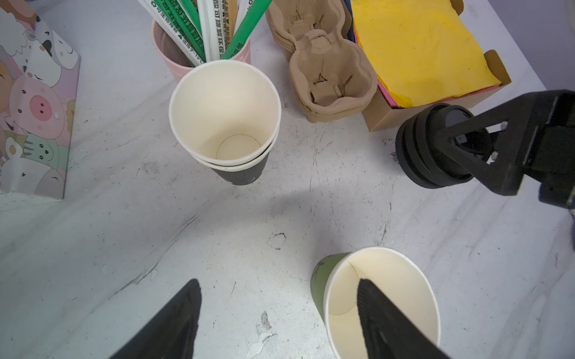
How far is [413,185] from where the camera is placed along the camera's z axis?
11.74 inches

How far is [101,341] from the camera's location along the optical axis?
216 mm

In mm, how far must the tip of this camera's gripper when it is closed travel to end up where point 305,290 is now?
174

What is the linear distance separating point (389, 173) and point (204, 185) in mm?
266

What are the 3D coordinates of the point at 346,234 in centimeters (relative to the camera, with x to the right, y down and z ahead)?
(8.5, 7.2, 27.0)

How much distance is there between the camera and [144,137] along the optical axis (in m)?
0.280

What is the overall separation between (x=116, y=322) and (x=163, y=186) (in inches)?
5.79

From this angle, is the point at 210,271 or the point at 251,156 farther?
the point at 210,271

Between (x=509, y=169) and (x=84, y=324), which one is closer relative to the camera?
(x=509, y=169)

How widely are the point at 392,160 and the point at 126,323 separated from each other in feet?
1.280

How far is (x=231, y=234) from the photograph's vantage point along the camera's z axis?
257mm

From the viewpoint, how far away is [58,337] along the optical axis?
0.213 meters

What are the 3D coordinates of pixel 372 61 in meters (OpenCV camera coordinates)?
(0.127, -0.154, 0.286)

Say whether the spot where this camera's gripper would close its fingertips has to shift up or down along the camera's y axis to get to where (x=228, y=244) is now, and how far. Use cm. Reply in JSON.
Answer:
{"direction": "down", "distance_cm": 2.9}

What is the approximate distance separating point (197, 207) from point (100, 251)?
117 millimetres

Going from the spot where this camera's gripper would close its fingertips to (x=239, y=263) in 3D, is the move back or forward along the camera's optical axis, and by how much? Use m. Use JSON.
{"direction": "forward", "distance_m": 0.154}

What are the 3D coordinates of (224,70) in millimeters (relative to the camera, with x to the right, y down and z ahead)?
(-51, -87, 177)

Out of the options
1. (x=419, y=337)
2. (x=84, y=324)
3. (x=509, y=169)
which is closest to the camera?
(x=419, y=337)

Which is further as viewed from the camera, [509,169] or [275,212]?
[275,212]

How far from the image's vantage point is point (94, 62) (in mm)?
304

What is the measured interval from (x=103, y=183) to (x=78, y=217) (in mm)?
45

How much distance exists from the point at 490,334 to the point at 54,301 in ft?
1.695

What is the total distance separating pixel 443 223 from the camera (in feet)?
0.942

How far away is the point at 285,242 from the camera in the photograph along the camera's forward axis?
260 mm

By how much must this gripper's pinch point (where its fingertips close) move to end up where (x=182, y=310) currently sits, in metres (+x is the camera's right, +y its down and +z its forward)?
(-0.036, -0.005, -0.022)

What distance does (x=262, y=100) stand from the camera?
0.189m

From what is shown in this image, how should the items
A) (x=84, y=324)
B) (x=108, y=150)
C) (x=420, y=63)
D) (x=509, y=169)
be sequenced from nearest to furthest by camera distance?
(x=509, y=169) < (x=84, y=324) < (x=108, y=150) < (x=420, y=63)
